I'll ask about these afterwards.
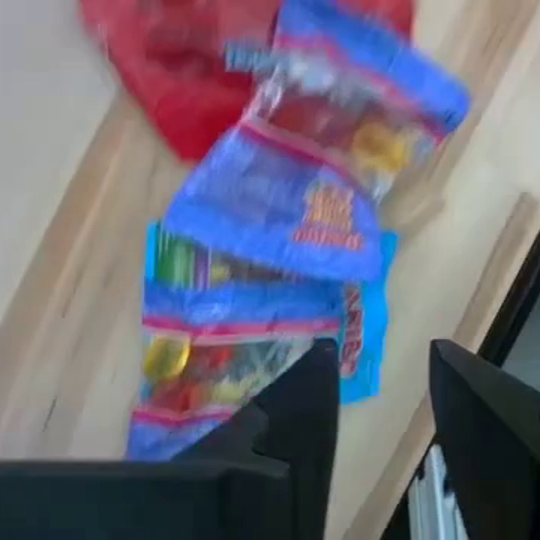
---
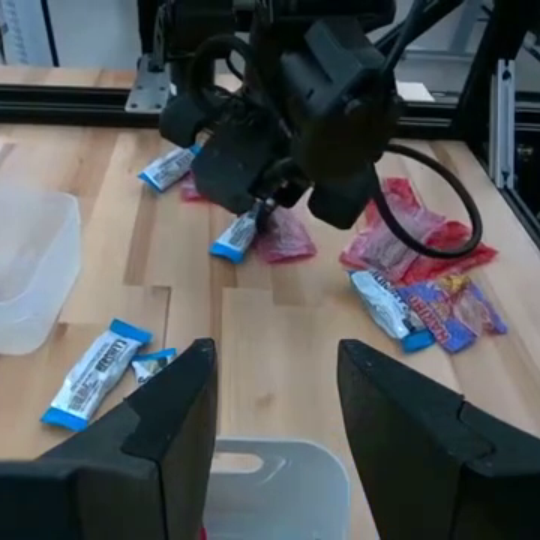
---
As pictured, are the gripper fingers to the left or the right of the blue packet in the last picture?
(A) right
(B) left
(A) right
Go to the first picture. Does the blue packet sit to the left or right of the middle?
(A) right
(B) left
(A) right
